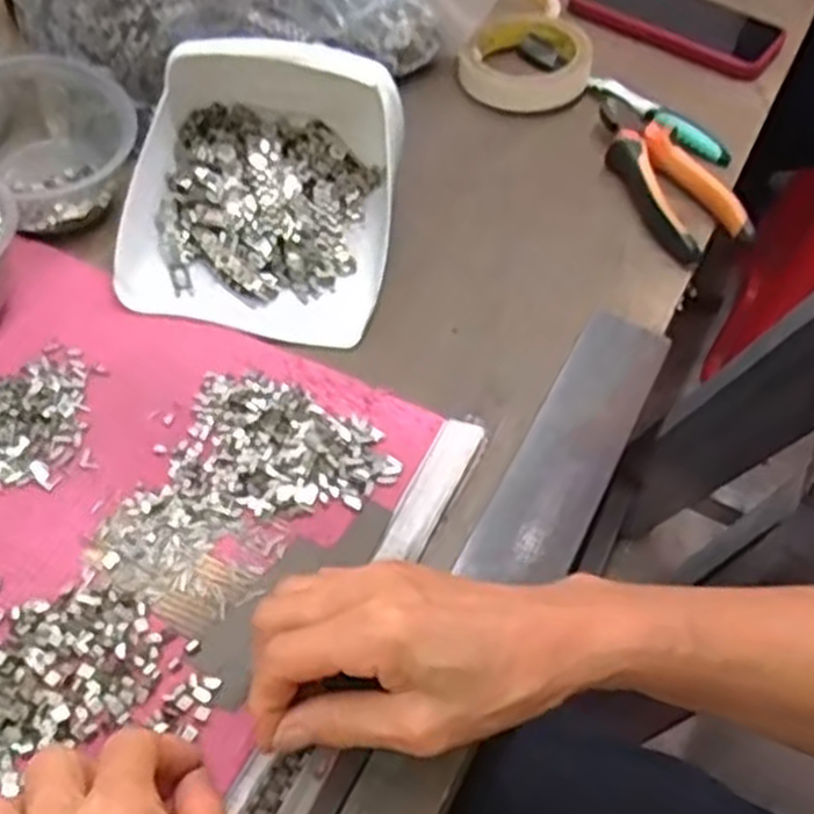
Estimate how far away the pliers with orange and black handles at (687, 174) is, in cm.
61.8
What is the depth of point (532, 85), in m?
0.676
